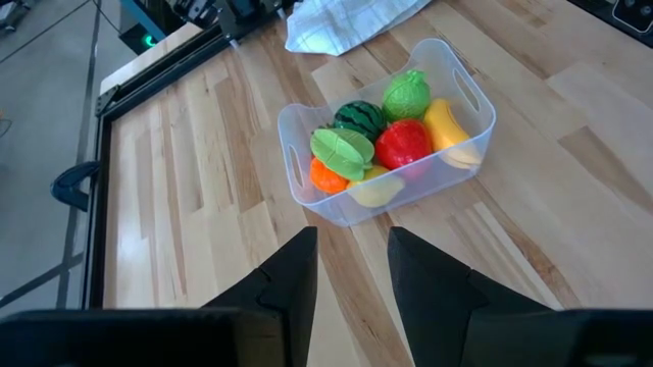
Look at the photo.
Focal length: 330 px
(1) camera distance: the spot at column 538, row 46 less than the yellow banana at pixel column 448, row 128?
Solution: no
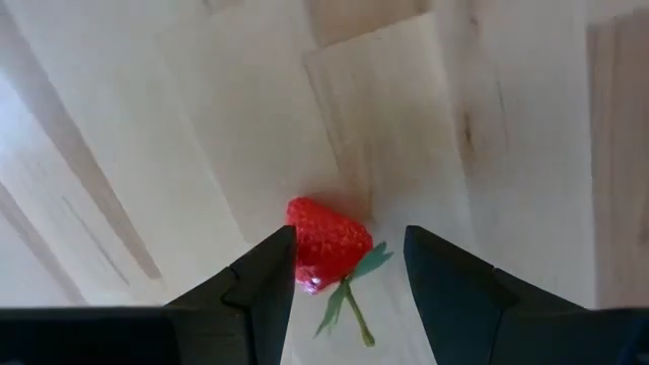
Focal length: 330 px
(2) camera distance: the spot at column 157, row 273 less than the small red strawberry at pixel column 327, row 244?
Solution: no
